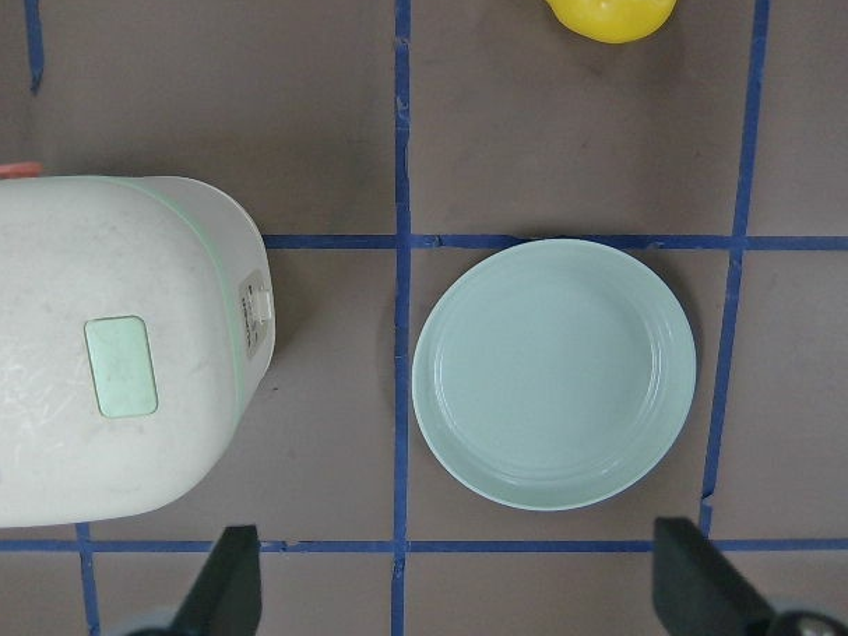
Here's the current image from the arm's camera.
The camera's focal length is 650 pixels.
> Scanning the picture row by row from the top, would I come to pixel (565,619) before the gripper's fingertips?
No.
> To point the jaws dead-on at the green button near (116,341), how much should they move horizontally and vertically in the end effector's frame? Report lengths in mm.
You'd move 137 millimetres left and 30 millimetres up.
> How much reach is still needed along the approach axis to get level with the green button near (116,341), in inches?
Roughly 4.9 inches.
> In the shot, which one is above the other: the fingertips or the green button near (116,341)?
The green button near (116,341) appears above the fingertips in the shot.
